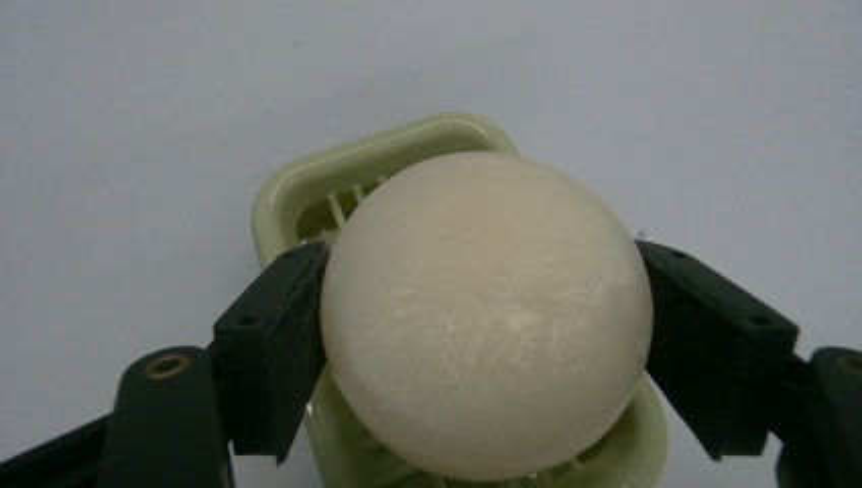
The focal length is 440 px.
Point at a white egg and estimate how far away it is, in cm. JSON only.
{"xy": [486, 308], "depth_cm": 7.2}
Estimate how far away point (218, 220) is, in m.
0.162
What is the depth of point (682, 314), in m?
0.078
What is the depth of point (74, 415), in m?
0.135
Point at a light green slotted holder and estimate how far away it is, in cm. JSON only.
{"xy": [312, 194], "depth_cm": 13.9}
